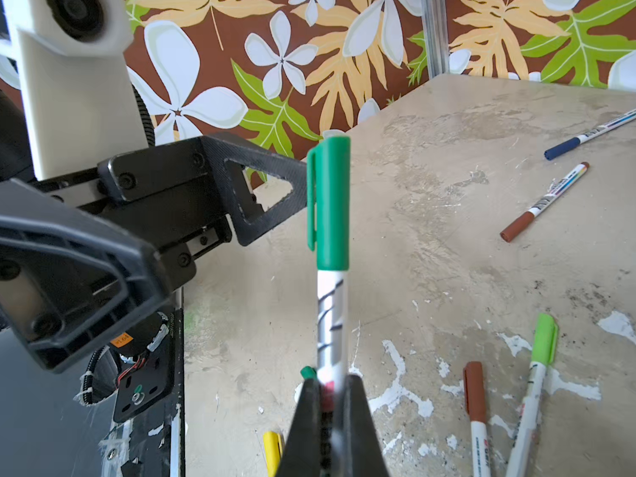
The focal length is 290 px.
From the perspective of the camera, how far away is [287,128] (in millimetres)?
657

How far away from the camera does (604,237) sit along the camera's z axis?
269 mm

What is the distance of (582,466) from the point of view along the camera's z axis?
180 mm

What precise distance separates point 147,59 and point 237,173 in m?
0.49

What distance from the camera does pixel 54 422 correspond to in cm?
38.5

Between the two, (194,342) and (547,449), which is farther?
(194,342)

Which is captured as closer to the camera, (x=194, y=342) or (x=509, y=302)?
(x=509, y=302)

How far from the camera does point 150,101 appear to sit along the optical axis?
0.54m

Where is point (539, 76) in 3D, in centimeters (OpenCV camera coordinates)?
(42.1, -28.9, 52.9)

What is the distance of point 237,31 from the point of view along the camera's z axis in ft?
1.75

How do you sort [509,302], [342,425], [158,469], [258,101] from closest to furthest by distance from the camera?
1. [342,425]
2. [509,302]
3. [158,469]
4. [258,101]

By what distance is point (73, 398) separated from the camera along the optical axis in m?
0.40

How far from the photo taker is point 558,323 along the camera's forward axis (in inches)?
9.36

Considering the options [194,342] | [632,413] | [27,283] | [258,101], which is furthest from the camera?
[258,101]

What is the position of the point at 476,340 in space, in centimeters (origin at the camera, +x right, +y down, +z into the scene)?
(14.1, 8.5, 25.3)

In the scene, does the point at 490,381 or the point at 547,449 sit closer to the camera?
the point at 547,449

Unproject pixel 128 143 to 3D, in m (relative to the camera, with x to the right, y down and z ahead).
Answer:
(-0.099, -0.047, 0.152)

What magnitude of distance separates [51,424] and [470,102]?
0.81 metres

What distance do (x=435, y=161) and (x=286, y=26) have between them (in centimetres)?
39.1

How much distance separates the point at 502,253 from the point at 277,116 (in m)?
0.52

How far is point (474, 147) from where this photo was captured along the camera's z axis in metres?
0.44

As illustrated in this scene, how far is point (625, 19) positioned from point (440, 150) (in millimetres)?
289

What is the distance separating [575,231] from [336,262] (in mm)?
321
